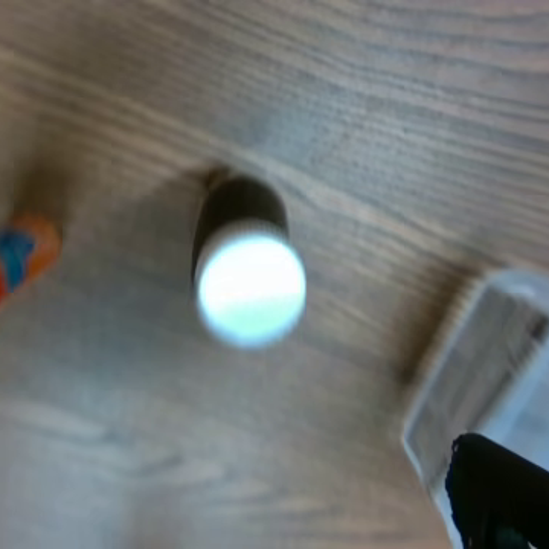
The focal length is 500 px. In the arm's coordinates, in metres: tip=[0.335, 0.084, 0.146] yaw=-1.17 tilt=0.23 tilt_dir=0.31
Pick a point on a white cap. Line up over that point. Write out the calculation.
White cap: pixel (250, 279)
Where the gripper would land: (203, 274)
Offset right in the image ≈ 0.011 m
Offset up in the image ≈ 0.024 m
Image right, in the arm's axes = (cos(yaw), sin(yaw)) = (cos(-1.17), sin(-1.17)) = (0.390, -0.921)
Image up, in the arm's axes = (-sin(yaw), cos(yaw)) = (0.921, 0.390)
Move = offset right * image right + offset up * image up = 0.011 * (0.390, -0.921) + 0.024 * (0.921, 0.390) = (0.026, -0.001) m
New position = tip + move = (0.335, 0.084) + (0.026, -0.001) = (0.361, 0.083) m
Distance to move = sqrt(0.026^2 + (-0.001)^2) = 0.026 m
Lined up already (within 0.02 m)? 0.026 >= 0.02, so no
